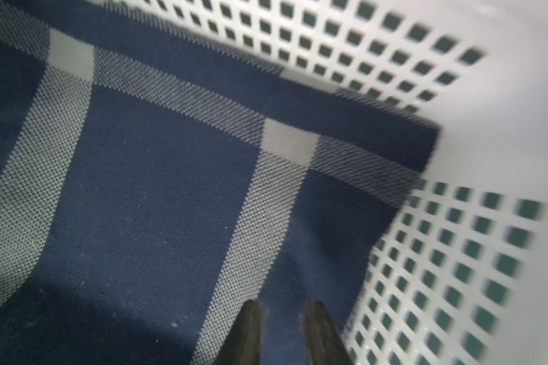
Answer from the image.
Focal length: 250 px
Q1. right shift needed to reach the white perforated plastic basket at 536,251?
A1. Yes.

